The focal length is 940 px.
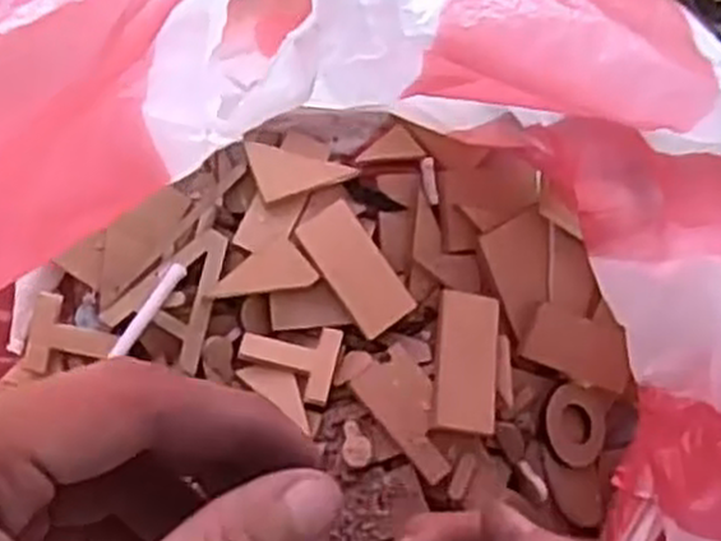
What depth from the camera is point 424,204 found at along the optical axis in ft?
0.963

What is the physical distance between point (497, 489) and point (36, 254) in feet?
0.548

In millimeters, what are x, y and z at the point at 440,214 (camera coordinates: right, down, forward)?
(25, -17, 293)

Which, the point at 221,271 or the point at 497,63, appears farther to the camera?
the point at 221,271

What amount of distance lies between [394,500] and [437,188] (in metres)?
0.095

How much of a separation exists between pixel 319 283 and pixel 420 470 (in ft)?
0.206

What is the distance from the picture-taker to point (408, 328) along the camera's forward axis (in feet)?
0.960

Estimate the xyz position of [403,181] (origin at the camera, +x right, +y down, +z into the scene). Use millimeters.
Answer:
(14, -28, 296)

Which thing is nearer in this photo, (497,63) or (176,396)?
(497,63)

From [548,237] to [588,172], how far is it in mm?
31

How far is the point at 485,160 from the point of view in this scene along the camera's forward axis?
0.996 feet

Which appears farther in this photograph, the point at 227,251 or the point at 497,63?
the point at 227,251

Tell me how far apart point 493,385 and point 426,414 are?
2.2cm

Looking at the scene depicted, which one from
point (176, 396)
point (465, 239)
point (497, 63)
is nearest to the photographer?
point (497, 63)

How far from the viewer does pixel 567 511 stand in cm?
29.6

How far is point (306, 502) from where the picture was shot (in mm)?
184

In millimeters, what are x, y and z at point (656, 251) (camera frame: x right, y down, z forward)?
(83, -5, 265)

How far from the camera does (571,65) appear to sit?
0.513 ft

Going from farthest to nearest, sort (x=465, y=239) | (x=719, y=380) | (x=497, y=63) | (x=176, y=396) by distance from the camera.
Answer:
(x=465, y=239) > (x=719, y=380) > (x=176, y=396) > (x=497, y=63)

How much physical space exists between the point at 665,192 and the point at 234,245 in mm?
127

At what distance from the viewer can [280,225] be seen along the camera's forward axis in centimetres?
28.7

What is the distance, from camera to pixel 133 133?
180 mm

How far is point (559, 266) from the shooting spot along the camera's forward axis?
11.83 inches
